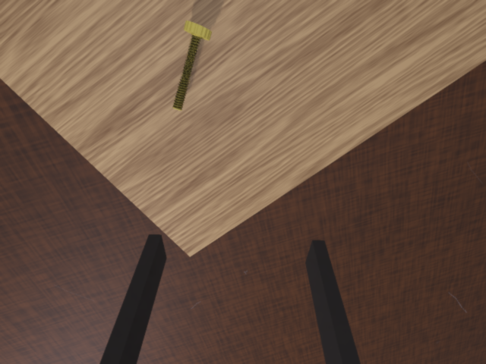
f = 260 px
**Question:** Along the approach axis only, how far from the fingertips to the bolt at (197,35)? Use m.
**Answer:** 0.065

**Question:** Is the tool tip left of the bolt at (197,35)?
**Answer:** nope

